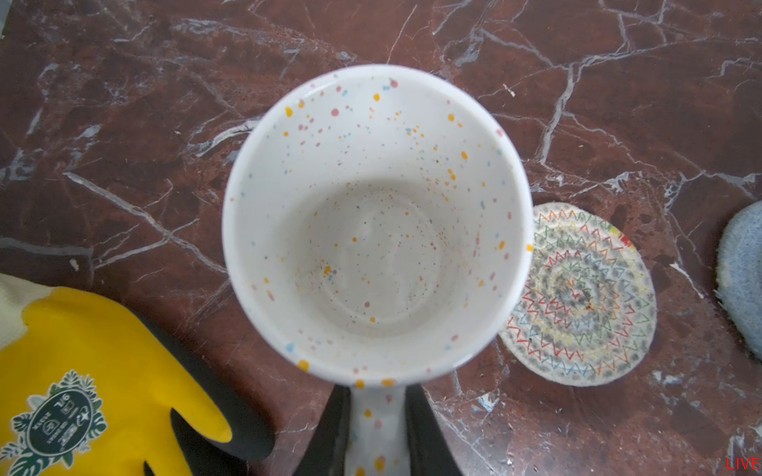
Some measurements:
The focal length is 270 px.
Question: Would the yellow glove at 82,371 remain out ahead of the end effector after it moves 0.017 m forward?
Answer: yes

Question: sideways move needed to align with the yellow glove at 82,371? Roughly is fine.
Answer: I need to move sideways to line up with the yellow glove at 82,371, and the move is 0.16 m to the left.

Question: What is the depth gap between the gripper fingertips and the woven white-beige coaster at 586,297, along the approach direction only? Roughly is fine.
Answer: Along the tool axis, the woven white-beige coaster at 586,297 sits beyond the tool tip by 0.07 m.

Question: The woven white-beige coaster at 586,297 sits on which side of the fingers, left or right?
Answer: To grasp the woven white-beige coaster at 586,297, the jaws have to slide right.

